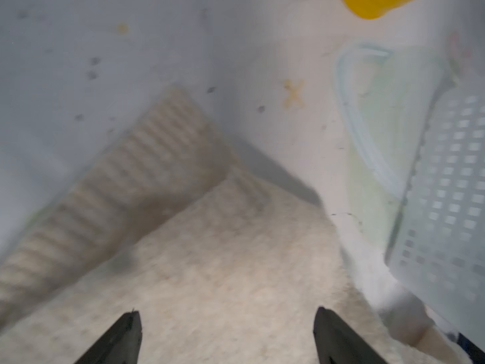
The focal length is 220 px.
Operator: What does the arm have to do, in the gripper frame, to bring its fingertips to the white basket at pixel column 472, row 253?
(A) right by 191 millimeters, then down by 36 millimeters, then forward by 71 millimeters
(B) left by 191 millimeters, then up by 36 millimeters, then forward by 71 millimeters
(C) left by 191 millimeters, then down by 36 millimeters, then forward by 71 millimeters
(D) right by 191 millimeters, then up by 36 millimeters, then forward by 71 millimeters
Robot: (A)
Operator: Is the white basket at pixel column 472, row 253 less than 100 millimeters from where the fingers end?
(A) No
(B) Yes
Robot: (A)
